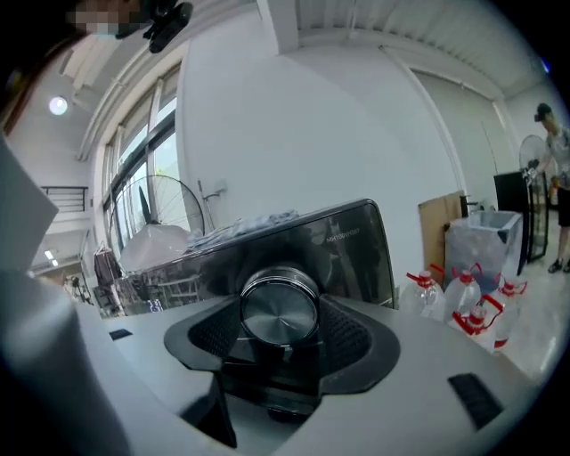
point (257, 244) distance from viewpoint (metres): 0.103
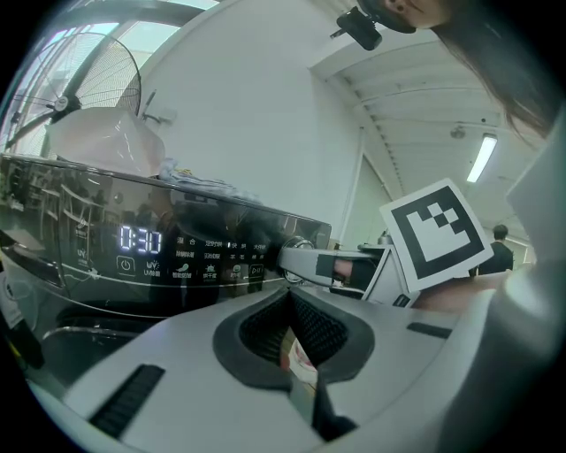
point (240, 195) distance from viewpoint (metres): 0.238
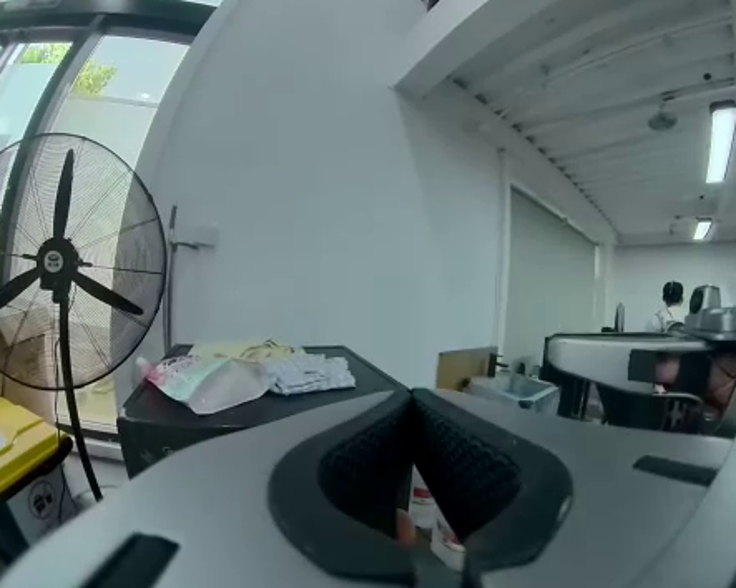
point (416, 171) distance from viewpoint (metres): 1.390
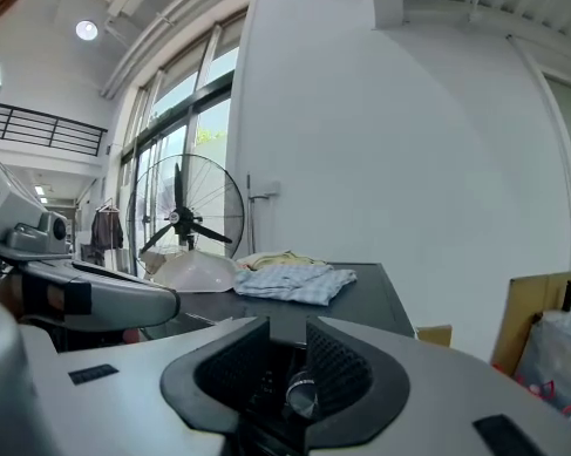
point (413, 261) distance from viewpoint (metres): 0.728
